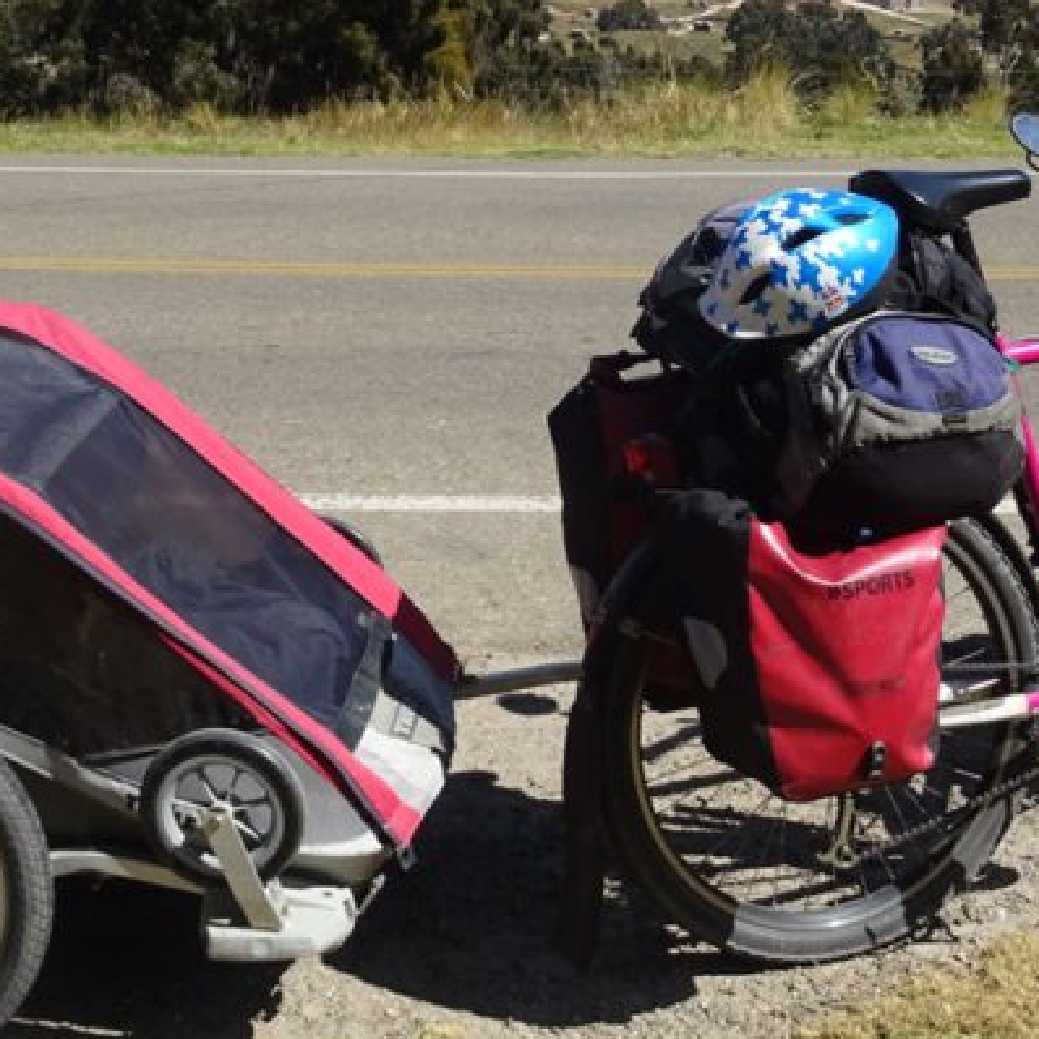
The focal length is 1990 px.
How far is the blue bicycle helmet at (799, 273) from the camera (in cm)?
365.4
